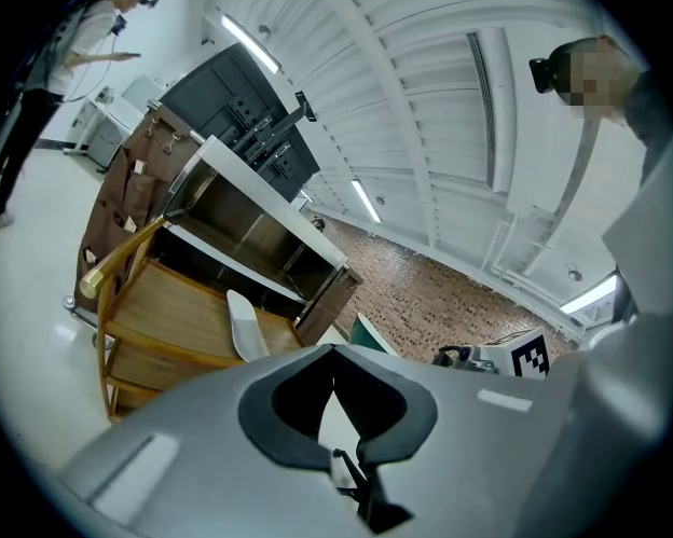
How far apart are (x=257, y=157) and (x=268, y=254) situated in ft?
2.176

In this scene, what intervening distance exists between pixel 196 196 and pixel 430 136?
2521 mm

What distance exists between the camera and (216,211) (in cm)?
76.0

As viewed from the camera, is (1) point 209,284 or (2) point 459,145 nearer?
(1) point 209,284

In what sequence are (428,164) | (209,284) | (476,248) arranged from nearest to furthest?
(209,284) < (428,164) < (476,248)

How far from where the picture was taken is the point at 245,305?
53.7 cm

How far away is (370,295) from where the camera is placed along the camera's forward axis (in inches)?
138.06

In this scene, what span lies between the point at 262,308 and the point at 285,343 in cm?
55.4

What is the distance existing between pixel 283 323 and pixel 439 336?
2959 mm

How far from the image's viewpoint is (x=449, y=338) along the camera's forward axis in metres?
2.458

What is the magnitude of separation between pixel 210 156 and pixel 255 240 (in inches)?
24.77

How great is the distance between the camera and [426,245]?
3409 mm

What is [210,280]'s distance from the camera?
86.7cm

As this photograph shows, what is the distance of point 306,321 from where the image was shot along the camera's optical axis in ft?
3.032

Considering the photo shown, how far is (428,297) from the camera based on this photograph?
9.664ft

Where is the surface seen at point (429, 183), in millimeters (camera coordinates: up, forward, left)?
(1327, 2159, -1453)

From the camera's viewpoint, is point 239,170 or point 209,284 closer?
point 239,170

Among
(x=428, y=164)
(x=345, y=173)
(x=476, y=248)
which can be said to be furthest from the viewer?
(x=345, y=173)

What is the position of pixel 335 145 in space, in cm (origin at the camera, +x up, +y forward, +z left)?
(260.4, 291.8, 1.0)

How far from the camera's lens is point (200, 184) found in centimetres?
63.5

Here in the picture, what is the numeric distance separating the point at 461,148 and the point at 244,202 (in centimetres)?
238.4

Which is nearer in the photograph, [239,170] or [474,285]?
[239,170]

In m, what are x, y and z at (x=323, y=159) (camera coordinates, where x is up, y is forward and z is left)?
(2.823, 3.687, 0.344)
